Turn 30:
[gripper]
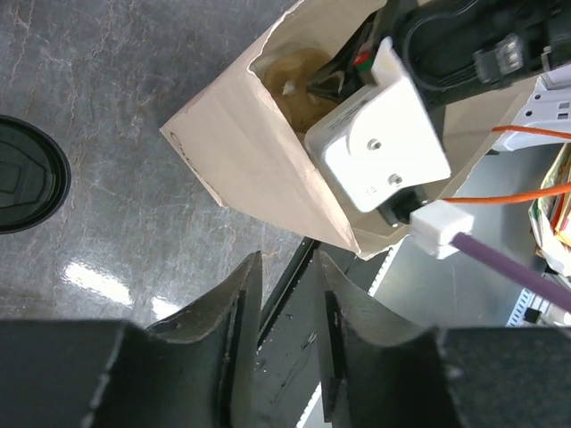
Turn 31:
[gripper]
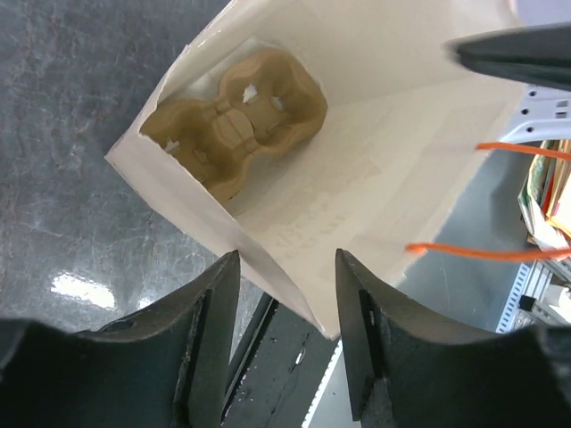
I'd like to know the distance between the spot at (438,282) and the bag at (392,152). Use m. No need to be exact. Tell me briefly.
roughly 0.38 meters
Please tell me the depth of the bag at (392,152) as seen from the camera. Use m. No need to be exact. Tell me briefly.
Depth: 0.27 meters.
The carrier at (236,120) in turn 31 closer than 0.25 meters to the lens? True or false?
False
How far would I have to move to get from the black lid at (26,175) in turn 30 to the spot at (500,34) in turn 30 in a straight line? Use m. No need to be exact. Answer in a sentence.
It comes to 0.31 meters.
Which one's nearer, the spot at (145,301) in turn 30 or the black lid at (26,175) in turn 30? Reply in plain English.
The black lid at (26,175) in turn 30, by the look of it.
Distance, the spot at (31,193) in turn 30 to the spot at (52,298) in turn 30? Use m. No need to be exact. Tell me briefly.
Straight line: 0.15 meters.
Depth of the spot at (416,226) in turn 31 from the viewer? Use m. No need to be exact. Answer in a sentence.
It's 0.22 meters away.
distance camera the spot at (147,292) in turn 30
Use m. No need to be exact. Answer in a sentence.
The depth is 0.39 meters.
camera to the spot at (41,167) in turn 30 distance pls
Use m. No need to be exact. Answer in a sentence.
It's 0.26 meters away.
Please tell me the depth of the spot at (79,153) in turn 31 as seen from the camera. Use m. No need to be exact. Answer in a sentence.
That's 0.33 meters.
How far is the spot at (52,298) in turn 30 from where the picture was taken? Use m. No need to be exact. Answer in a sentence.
I'd say 0.36 meters.
